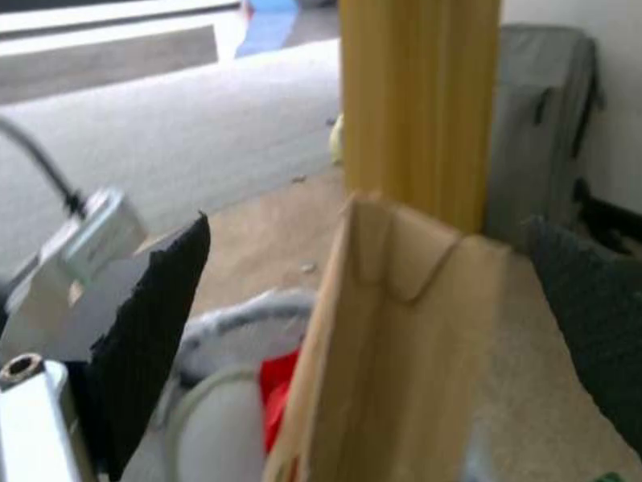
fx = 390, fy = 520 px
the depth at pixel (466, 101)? It's 0.775 m away.
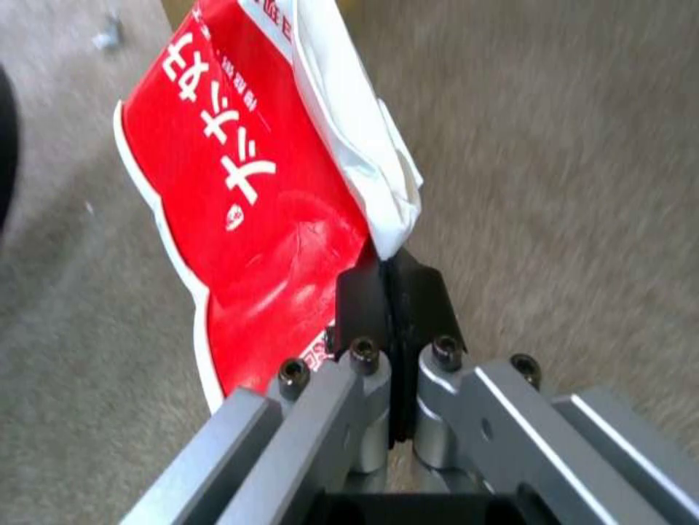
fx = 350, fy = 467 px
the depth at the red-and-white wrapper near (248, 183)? It's 0.164 m away.
